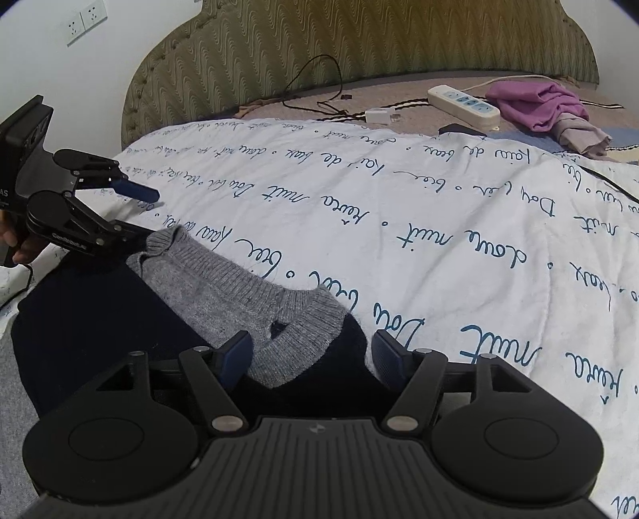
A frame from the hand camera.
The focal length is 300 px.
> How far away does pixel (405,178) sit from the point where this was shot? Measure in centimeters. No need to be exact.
24 cm.
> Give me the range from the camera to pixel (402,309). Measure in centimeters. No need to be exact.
16 cm.
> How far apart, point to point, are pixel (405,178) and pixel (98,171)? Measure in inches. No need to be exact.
12 in.
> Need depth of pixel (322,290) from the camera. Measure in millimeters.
174 mm.
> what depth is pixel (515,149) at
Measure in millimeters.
229 mm.
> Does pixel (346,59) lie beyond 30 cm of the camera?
Yep.
